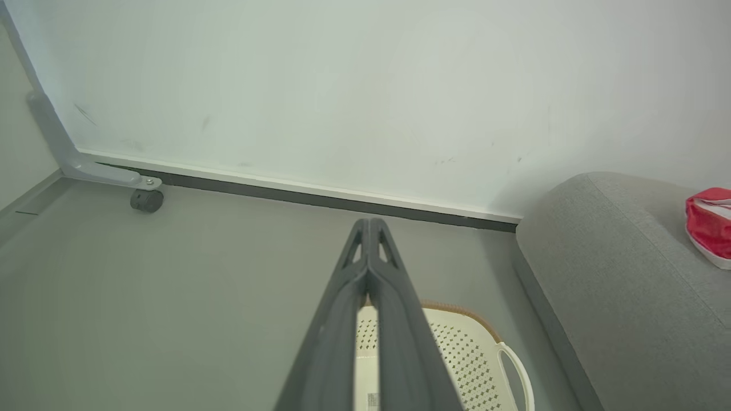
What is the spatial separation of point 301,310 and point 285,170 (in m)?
0.343

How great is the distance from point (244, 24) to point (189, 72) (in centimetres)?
15.4

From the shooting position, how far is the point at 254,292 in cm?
55.7

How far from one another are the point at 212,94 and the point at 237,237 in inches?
12.42

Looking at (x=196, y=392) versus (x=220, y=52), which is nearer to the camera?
(x=196, y=392)

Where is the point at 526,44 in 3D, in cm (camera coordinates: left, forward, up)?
(-30.8, 51.8, 33.7)

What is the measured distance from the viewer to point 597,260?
0.483 metres

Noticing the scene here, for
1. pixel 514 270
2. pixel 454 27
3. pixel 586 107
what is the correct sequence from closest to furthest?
pixel 454 27, pixel 586 107, pixel 514 270

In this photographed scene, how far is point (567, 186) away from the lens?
1.919 feet

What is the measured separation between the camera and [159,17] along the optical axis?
0.467 meters

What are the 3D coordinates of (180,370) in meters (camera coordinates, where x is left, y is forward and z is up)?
(0.306, 0.432, -0.251)

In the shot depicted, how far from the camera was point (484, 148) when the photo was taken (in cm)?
66.6

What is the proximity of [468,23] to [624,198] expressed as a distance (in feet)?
1.437

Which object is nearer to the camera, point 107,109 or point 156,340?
point 156,340

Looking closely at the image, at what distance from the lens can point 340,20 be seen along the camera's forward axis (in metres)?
0.486

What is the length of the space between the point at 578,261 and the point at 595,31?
17.63 inches

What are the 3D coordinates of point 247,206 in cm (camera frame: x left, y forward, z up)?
(31.2, 70.9, 2.8)

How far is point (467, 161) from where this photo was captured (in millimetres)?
688

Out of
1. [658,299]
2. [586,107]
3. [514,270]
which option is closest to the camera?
[658,299]

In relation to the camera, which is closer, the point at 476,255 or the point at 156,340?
the point at 156,340

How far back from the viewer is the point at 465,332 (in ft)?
1.574

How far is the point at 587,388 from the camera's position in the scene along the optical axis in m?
0.466

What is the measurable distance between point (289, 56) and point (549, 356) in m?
0.830
